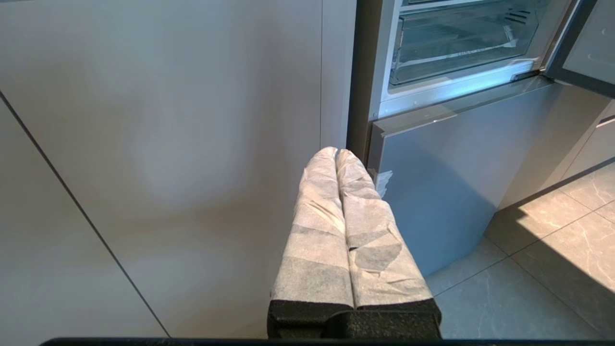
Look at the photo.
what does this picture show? A gripper with wrapped fingers in front of smooth grey panels, next to an open appliance with a clear drawer inside.
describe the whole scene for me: A gripper with two fingers wrapped in pale, wrinkled material points at large flat light-grey panels. To the right, a built-in fridge or similar appliance stands open, with a clear drawer visible inside. Sunlight falls across the grey tiled floor at the lower right.
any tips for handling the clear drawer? Pull it straight out, slowly and gently.
What's the z-distance of the spot at (460, 211) from the camera, in cm? 101.6
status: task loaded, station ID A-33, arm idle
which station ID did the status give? The station ID is A-33.
